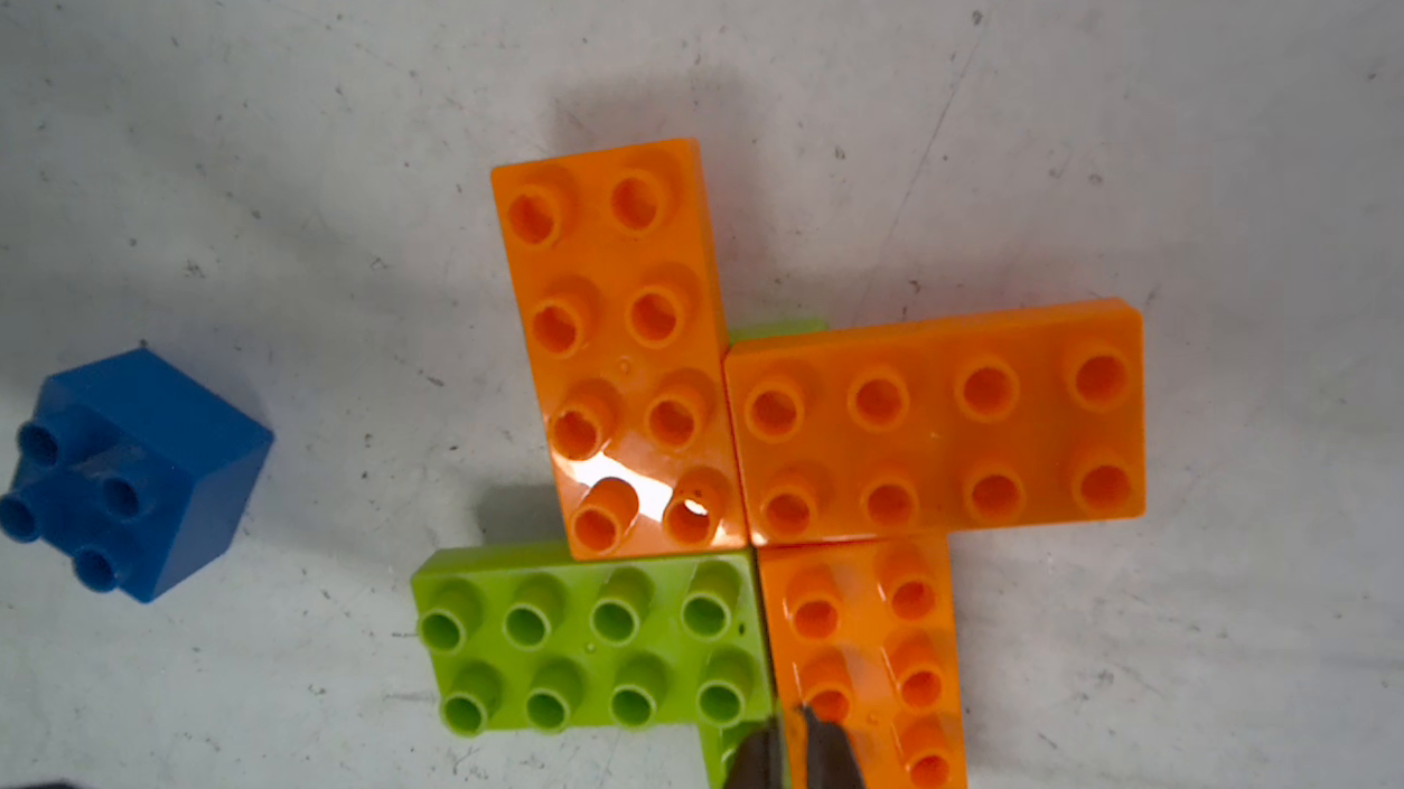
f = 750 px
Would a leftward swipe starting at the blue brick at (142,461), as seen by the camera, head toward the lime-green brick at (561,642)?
no
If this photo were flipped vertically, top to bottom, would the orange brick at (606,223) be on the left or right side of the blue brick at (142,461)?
right
